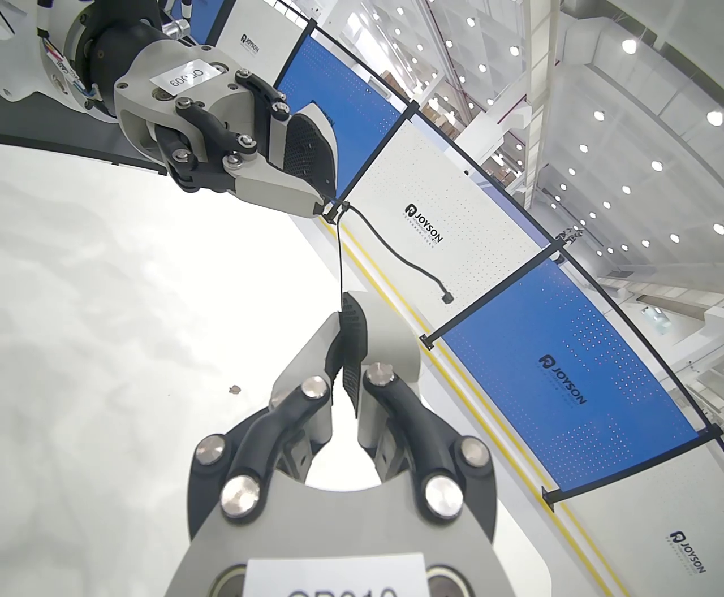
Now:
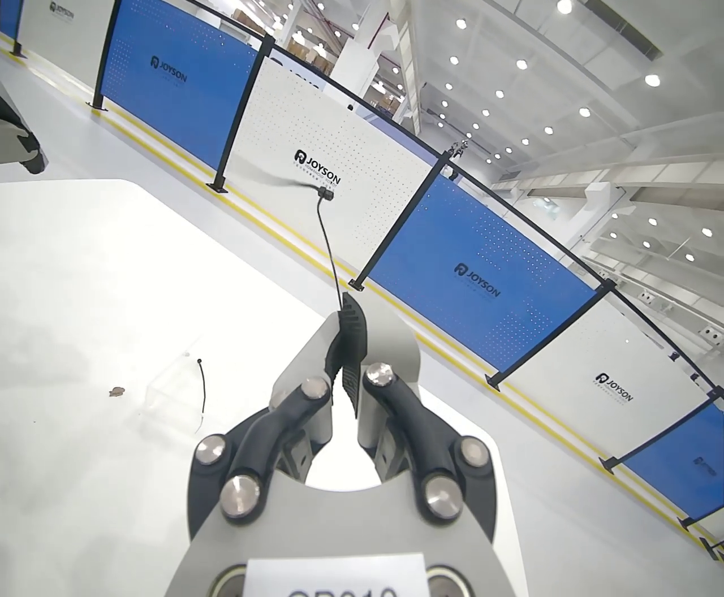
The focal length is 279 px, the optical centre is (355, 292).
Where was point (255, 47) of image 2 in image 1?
[395, 106]
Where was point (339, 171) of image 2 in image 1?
[443, 230]
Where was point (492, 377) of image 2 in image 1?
[550, 493]
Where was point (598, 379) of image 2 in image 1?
[673, 536]
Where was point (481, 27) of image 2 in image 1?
[619, 122]
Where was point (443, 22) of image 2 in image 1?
[579, 110]
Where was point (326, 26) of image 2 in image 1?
[462, 97]
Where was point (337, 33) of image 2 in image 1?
[471, 105]
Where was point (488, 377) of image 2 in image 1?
[545, 491]
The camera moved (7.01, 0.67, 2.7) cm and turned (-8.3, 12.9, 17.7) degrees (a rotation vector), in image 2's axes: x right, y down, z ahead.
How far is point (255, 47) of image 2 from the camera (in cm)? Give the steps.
Same point in image 1: (395, 106)
Lens distortion: too large to triangulate
Depth by eye ≈ 147.0 cm
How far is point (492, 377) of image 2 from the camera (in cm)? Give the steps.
Same point in image 1: (550, 493)
Lens distortion: too large to triangulate
Depth by eye ≈ 214.5 cm
